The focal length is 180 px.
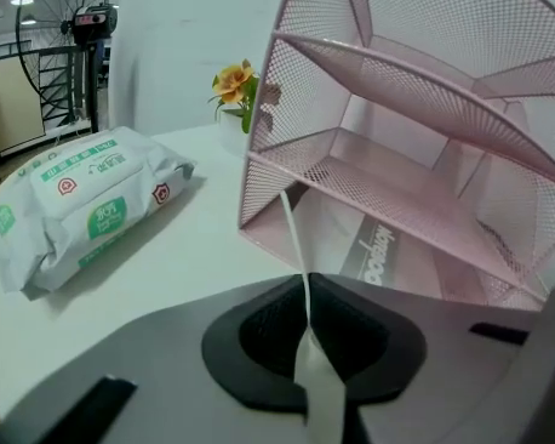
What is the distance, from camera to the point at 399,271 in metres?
0.17

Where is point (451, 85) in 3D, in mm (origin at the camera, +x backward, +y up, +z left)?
(-43, 57, -74)

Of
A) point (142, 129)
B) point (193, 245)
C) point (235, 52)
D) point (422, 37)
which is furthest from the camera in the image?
point (142, 129)

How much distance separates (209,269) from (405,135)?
16.22 inches

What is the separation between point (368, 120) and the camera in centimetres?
31.9

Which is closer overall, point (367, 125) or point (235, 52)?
point (367, 125)

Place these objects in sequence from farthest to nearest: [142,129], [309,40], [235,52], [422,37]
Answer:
1. [142,129]
2. [235,52]
3. [422,37]
4. [309,40]

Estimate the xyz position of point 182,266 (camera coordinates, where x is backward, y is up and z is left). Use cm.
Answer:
(-13.6, -3.5, 7.2)

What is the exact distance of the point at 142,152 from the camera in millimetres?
159

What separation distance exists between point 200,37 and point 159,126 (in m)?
0.44

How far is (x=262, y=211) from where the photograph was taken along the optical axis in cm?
19.7

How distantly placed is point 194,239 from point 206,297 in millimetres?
53

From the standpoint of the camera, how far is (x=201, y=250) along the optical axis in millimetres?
151

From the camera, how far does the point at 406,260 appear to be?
0.18 metres

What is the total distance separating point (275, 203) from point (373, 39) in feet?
1.21

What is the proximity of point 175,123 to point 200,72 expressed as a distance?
24.8 cm

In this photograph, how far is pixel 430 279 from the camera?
161 mm

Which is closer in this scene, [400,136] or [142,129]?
[400,136]

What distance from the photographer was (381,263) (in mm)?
166

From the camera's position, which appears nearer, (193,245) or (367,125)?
(193,245)

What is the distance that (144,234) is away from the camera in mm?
146

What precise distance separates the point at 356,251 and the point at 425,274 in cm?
9.1

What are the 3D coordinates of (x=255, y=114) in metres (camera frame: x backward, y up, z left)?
(-0.102, 0.066, 0.016)
